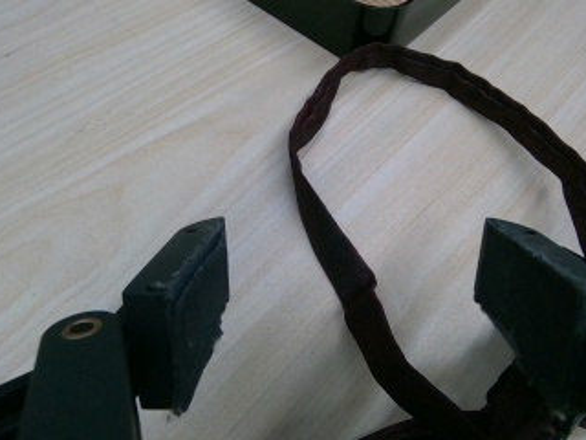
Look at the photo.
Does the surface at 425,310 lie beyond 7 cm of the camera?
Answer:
Yes.
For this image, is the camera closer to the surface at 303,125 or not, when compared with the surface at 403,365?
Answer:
No.
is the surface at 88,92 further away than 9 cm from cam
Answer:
Yes.
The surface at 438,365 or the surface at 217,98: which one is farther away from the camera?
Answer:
The surface at 217,98.
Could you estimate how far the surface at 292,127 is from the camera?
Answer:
About 17 cm.
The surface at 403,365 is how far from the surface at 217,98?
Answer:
About 13 cm.
